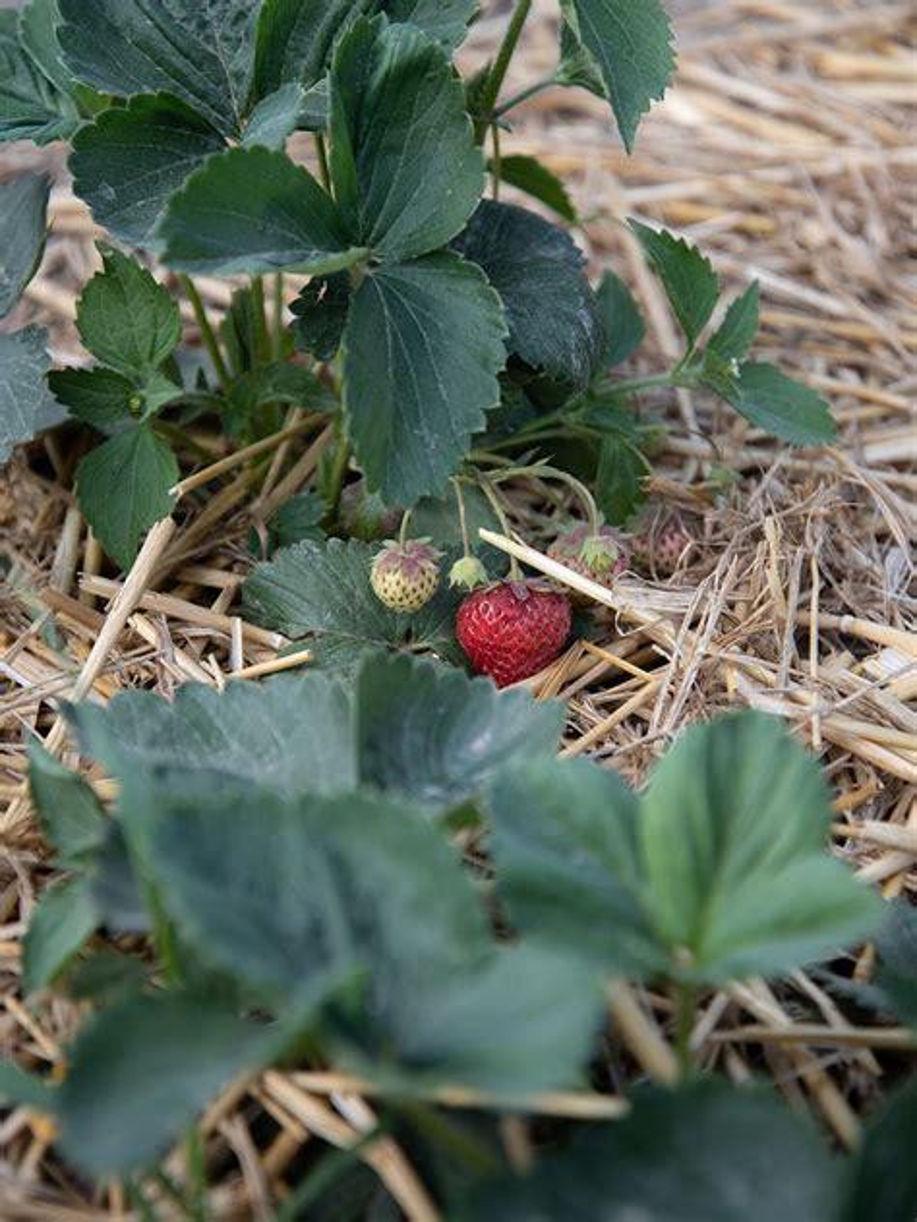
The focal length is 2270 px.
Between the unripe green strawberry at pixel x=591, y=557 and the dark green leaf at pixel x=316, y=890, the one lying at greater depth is the unripe green strawberry.
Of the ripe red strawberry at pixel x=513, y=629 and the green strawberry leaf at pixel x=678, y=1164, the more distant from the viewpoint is the ripe red strawberry.
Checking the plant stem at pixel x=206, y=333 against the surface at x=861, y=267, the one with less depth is the plant stem at pixel x=206, y=333.
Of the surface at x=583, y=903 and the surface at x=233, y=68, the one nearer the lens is the surface at x=583, y=903.
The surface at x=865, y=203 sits 87.5 centimetres from the camera.
